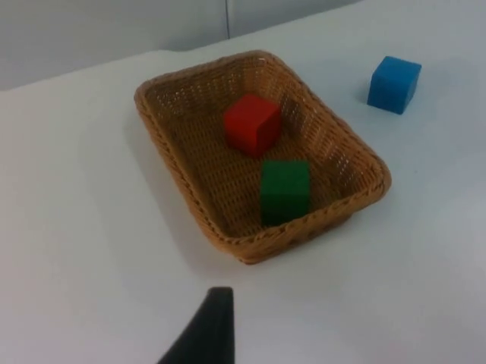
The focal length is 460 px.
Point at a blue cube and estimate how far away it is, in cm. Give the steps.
Location: (396, 77)
Opposite edges: (386, 109), (400, 59)
Size in pixels = sqrt((400 - 386)**2 + (109 - 59)**2) = 52 px
Physical size ~ 6.6 cm
Distance = focal length * physical size / size in pixels = 460 * 6.6 / 52 = 58.4 cm
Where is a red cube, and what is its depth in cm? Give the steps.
Location: (254, 119)
Opposite edges: (225, 111), (278, 136)
Size in pixels = sqrt((278 - 225)**2 + (136 - 111)**2) = 59 px
Physical size ~ 7.2 cm
Distance = focal length * physical size / size in pixels = 460 * 7.2 / 59 = 56.1 cm
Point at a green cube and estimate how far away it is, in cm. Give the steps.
Location: (285, 178)
Opposite edges: (260, 193), (309, 193)
Size in pixels = 309 - 260 = 49 px
Physical size ~ 4.7 cm
Distance = focal length * physical size / size in pixels = 460 * 4.7 / 49 = 44.1 cm
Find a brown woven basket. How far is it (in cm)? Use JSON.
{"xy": [183, 104], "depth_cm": 60.6}
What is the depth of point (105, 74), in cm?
70.7
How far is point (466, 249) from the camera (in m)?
0.476
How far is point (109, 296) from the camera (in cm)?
45.4
